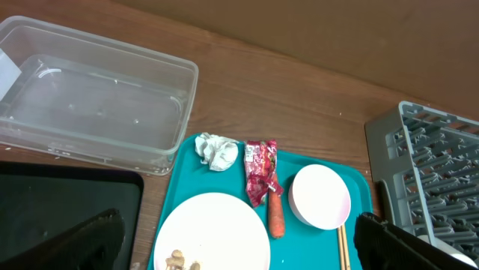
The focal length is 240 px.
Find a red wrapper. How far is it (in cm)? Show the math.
Position in the image: (260, 150)
Endpoints: (257, 141), (265, 195)
Size in the image = √((265 - 257)² + (195 - 141)²) = 55 px
Actual size ≈ 10.5 cm
Depth = focal length · actual size / size in the image = 240 · 10.5 / 55 = 45.8 cm
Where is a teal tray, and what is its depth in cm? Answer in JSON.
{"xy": [307, 247], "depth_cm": 44.7}
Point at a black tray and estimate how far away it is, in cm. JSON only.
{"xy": [54, 196], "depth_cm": 38.3}
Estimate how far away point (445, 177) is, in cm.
59.4
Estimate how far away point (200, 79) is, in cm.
56.1
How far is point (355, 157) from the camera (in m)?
0.57
